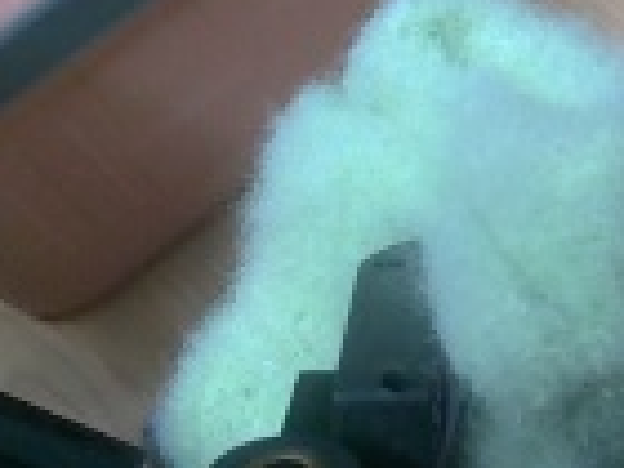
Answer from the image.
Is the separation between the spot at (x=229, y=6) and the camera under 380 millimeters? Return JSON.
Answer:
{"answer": true}
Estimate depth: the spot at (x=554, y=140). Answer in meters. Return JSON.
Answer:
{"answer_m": 0.082}
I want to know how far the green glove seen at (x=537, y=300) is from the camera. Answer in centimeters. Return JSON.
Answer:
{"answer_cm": 7.7}
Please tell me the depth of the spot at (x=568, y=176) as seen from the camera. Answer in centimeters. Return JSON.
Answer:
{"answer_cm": 8.0}
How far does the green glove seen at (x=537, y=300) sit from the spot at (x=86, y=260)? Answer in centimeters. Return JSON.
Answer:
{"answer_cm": 21.3}
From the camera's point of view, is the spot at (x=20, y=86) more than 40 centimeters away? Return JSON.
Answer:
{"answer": false}
